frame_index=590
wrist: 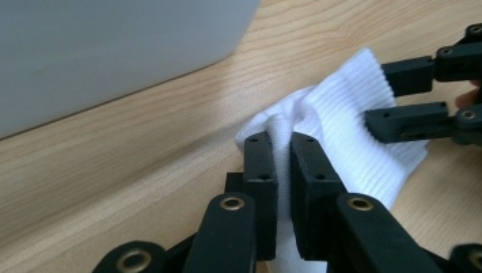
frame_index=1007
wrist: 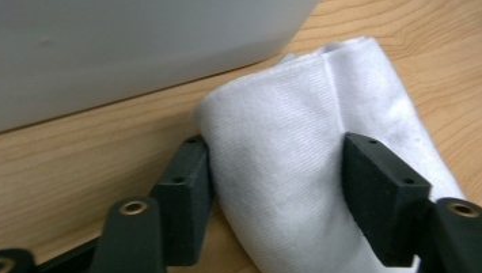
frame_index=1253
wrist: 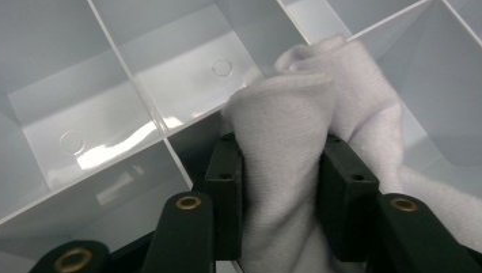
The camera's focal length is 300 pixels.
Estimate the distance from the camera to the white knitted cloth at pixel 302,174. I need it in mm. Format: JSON {"estimate_mm": 90}
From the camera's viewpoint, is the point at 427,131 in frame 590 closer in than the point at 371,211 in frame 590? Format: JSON {"estimate": false}
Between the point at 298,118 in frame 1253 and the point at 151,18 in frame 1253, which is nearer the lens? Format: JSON {"estimate": "point at 298,118 in frame 1253"}
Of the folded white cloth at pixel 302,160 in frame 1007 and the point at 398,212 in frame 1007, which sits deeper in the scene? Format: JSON {"estimate": "folded white cloth at pixel 302,160 in frame 1007"}
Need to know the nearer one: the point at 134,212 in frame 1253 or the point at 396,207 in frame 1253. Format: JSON {"estimate": "point at 396,207 in frame 1253"}
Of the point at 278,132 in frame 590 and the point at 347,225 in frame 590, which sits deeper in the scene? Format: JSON {"estimate": "point at 278,132 in frame 590"}
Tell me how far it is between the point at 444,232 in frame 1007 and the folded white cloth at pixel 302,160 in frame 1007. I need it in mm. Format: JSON {"estimate_mm": 44}
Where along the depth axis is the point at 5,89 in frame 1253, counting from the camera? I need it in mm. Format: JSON {"estimate_mm": 230}
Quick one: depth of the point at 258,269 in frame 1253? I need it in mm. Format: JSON {"estimate_mm": 92}
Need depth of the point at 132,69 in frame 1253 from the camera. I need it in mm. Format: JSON {"estimate_mm": 246}
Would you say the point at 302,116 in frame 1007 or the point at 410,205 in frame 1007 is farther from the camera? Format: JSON {"estimate": "point at 302,116 in frame 1007"}
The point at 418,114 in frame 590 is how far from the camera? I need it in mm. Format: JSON {"estimate_mm": 201}
